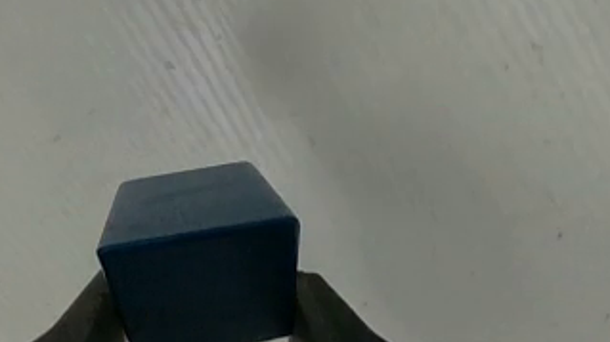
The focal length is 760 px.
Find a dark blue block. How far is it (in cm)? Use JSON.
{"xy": [199, 245], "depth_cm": 12.6}
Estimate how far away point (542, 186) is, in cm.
23.0
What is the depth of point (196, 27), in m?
0.228
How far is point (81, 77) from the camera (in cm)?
23.6
